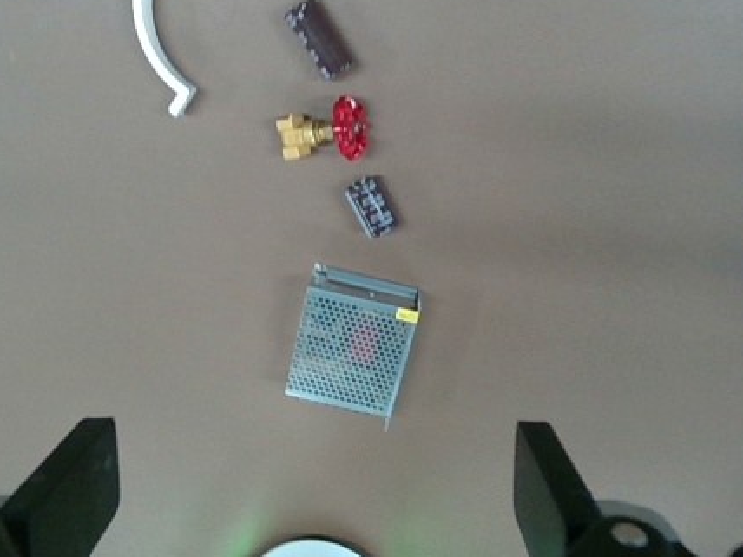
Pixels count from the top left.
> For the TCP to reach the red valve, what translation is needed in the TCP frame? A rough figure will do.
right 0 in, then up 4 in, then forward 15 in
